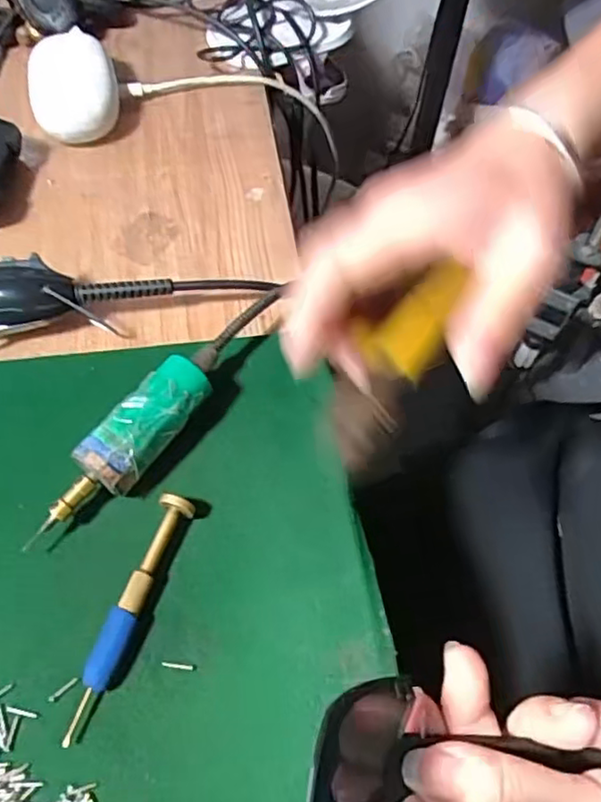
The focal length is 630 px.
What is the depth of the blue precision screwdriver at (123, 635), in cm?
25.1
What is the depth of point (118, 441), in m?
0.269
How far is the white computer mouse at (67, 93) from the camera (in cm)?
42.6
